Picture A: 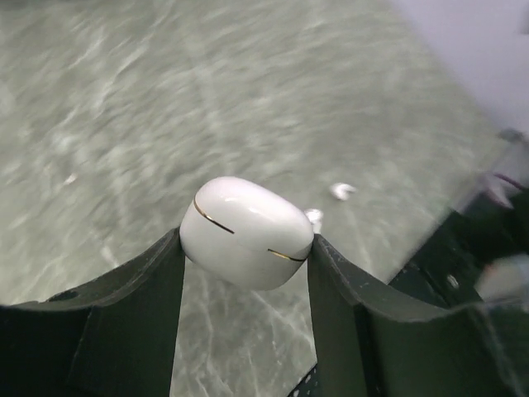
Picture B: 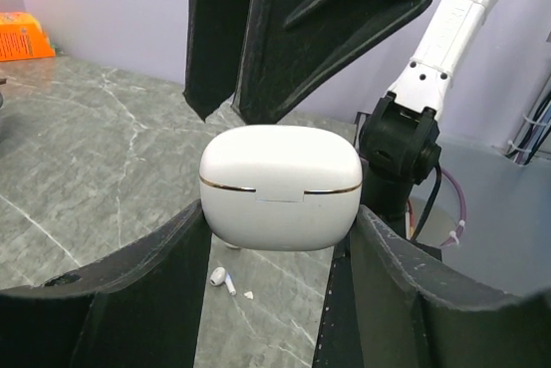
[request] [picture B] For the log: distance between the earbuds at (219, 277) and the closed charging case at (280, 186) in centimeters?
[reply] 28.9 centimeters.
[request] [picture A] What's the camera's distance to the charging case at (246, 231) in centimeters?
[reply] 12.6 centimeters.
